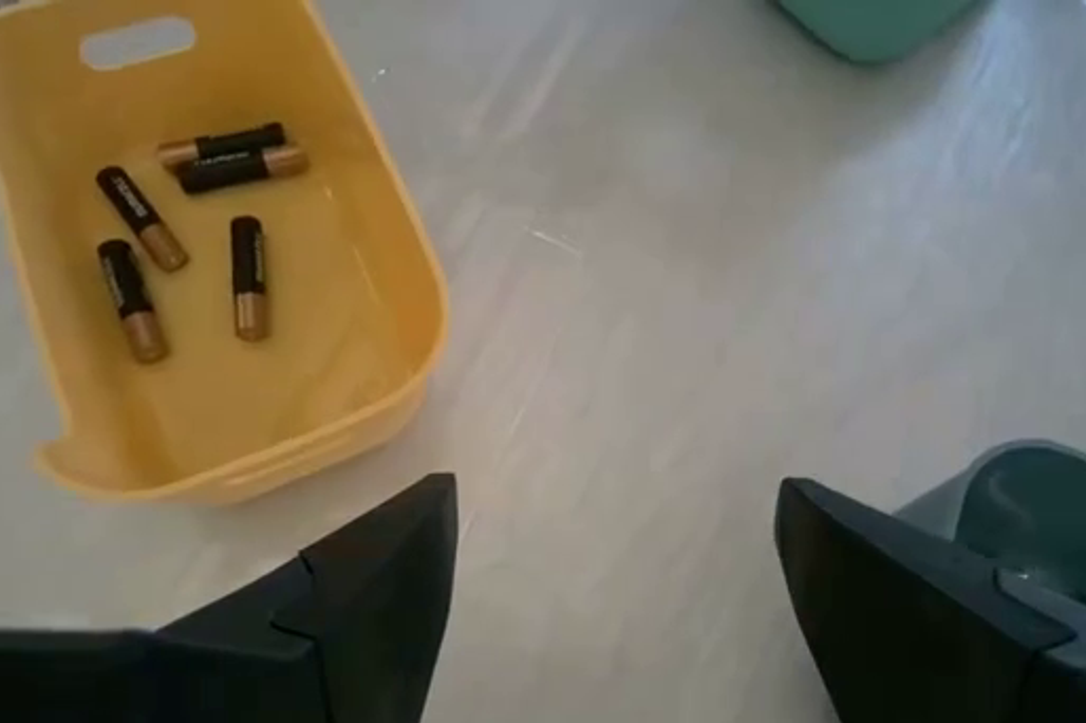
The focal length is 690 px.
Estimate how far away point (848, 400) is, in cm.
24.9
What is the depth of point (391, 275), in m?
0.230
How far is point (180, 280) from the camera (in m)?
0.233
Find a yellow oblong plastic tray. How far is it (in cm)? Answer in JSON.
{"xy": [349, 235], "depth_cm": 24.2}
